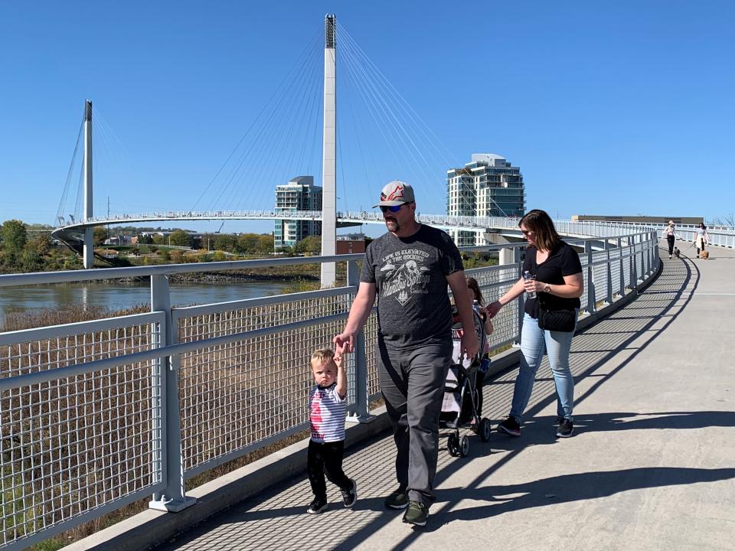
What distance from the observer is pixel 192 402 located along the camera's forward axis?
3967 millimetres

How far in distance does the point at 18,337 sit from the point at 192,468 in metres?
1.34

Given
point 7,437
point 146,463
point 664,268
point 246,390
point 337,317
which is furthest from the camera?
point 664,268

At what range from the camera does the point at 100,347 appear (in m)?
3.24

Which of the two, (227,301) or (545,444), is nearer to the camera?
(227,301)

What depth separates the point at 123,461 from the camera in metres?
3.43

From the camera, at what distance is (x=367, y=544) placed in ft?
11.1

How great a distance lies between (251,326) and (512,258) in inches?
205

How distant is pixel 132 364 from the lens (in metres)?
3.37

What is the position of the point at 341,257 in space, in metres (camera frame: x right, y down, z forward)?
(-0.17, -0.12, 4.98)

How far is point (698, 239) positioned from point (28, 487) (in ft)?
83.7

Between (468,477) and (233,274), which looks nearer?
(468,477)

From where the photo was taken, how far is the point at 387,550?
331 centimetres

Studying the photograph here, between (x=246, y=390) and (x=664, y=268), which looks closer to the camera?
(x=246, y=390)

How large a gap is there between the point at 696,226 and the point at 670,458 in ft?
157

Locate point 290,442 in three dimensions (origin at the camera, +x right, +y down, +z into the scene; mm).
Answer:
(-612, 1330, 5938)

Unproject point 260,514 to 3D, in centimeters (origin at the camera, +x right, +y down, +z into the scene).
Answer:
(-54, 121, 379)

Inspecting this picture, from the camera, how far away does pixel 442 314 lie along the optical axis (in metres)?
3.64

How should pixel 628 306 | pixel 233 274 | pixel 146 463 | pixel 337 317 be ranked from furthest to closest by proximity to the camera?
pixel 233 274, pixel 628 306, pixel 337 317, pixel 146 463

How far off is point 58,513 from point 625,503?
10.2ft

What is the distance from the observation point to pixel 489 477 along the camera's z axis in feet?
14.0

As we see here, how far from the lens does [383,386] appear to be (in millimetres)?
3807

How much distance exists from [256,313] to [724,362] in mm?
5493
